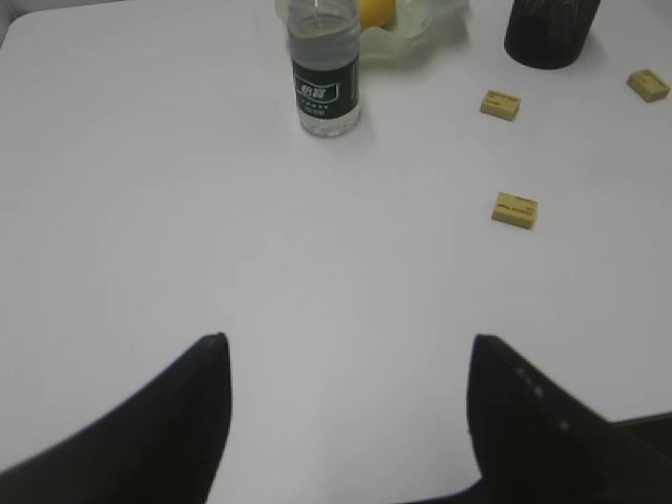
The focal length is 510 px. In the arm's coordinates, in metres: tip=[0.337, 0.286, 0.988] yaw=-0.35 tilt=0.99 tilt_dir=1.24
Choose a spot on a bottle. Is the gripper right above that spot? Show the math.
Bottle: at (322, 26)
Going straight down, the gripper lands: below the picture
Error right in the picture ≈ -0.018 m
Error up in the picture ≈ 0.321 m
Picture right, in the arm's axes = (cos(yaw), sin(yaw)) = (cos(-0.35), sin(-0.35)) = (0.939, -0.343)
Picture up, in the arm's axes = (-sin(yaw), cos(yaw)) = (0.343, 0.939)
Move = error right * picture right + error up * picture up = -0.018 * (0.939, -0.343) + 0.321 * (0.343, 0.939) = (0.093, 0.308) m
New position = tip + move = (0.337, 0.286) + (0.093, 0.308) = (0.430, 0.594) m
Length of the move = sqrt(0.093^2 + 0.308^2) = 0.322 m
Lined up (within 0.02 m)? 0.322 >= 0.02, so no
